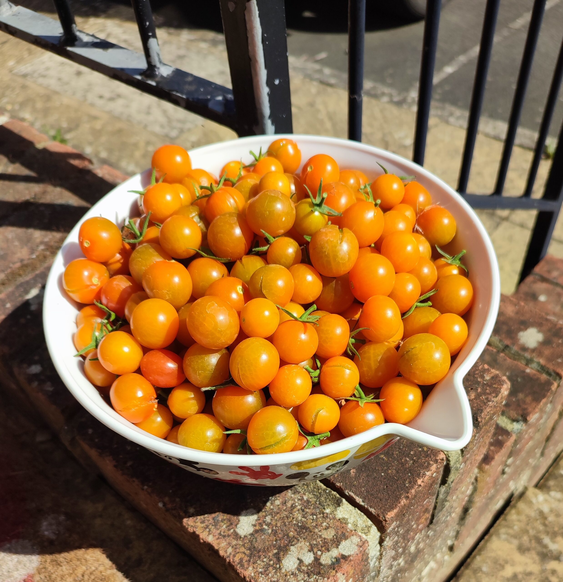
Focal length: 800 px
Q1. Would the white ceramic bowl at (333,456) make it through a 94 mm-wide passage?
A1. No.

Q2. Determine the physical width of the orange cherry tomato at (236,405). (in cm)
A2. Close to 2.5 cm.

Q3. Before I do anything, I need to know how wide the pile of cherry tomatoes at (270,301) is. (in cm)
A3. Looks like 19.7 cm.

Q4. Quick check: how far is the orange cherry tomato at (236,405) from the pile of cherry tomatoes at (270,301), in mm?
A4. ~52 mm

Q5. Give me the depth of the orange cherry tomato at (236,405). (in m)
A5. Maybe 0.374 m.

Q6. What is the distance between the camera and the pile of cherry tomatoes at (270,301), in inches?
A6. The depth is 15.1 in.

